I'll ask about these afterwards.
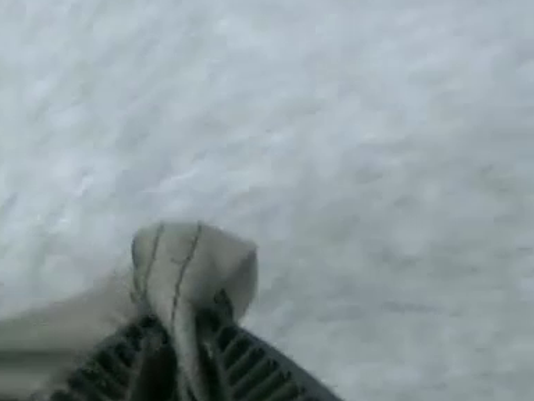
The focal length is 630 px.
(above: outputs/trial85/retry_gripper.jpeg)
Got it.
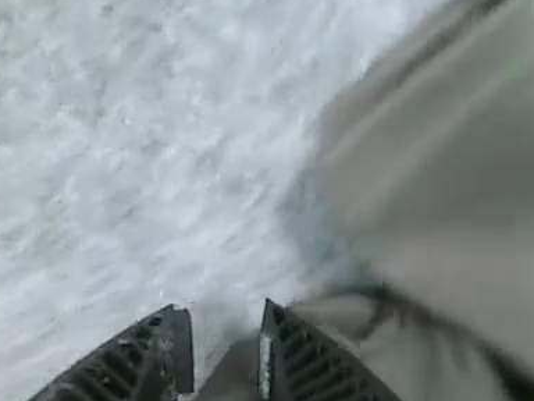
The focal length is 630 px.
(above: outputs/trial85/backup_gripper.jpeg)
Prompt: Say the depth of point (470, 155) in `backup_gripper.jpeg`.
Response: Roughly 13.8 centimetres

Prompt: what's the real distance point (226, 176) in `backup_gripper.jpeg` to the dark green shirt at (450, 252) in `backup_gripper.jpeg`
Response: Roughly 5.2 centimetres

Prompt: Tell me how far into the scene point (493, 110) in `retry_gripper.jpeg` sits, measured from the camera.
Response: Roughly 27.4 centimetres

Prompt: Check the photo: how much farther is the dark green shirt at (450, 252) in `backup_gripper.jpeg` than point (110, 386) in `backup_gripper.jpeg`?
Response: Roughly 3.7 centimetres

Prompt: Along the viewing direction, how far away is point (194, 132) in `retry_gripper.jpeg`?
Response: Roughly 25.3 centimetres

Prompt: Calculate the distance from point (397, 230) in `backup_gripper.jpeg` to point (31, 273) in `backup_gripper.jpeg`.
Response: Roughly 7.7 centimetres

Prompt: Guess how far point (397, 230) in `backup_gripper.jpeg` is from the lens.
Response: Roughly 13.9 centimetres

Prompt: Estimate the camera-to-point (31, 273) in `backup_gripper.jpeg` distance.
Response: Roughly 12.5 centimetres

